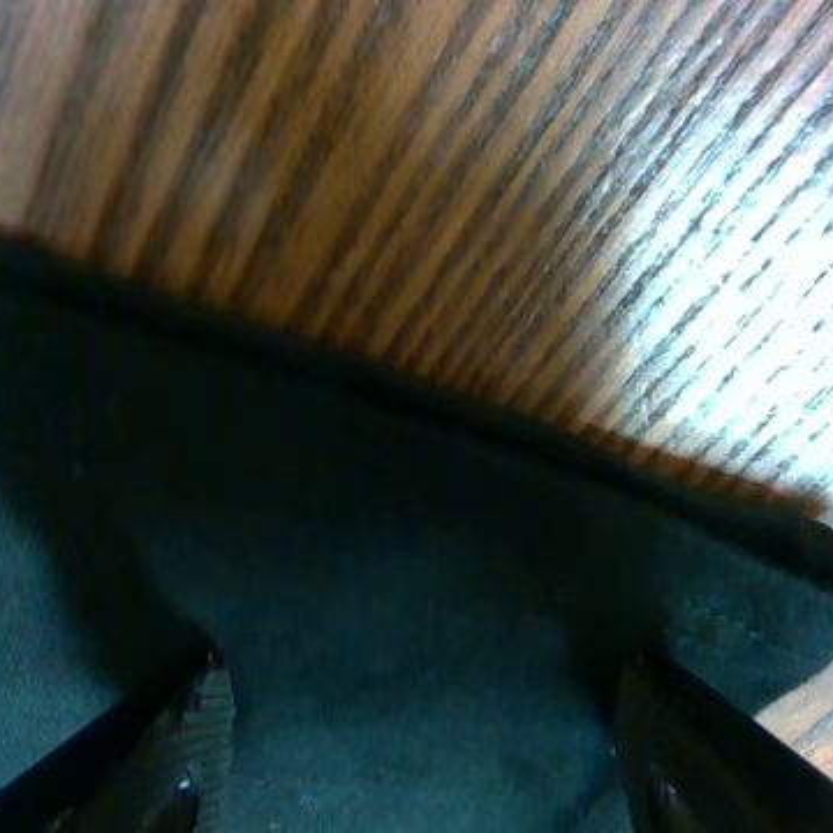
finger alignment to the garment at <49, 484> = Left: 3.7 cm, then up: 3.3 cm.
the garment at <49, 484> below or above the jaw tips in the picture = Above.
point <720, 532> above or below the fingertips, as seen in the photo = Above.
